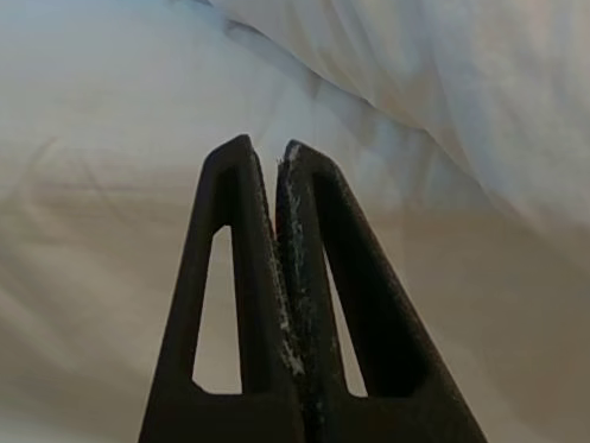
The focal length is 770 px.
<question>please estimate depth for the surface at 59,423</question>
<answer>~44.3 cm</answer>
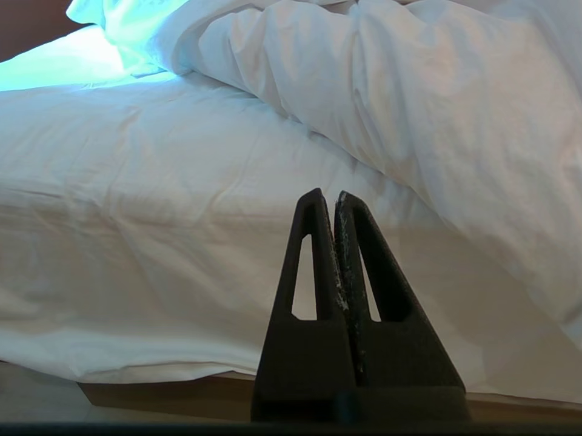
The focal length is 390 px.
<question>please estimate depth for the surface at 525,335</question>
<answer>~38.7 cm</answer>
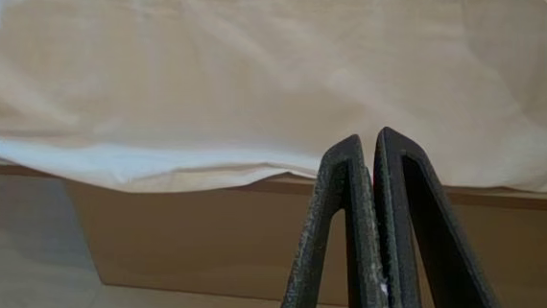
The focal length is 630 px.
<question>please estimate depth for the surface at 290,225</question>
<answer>~85.7 cm</answer>
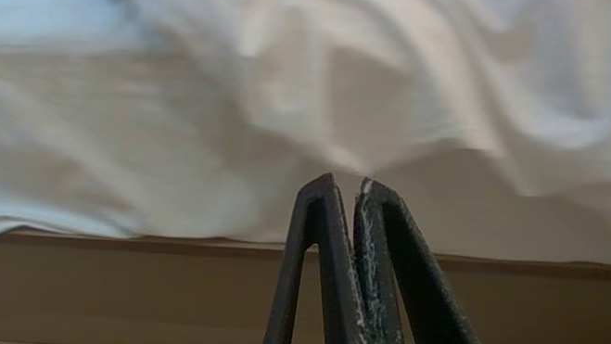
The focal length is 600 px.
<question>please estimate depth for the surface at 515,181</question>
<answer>~51.9 cm</answer>
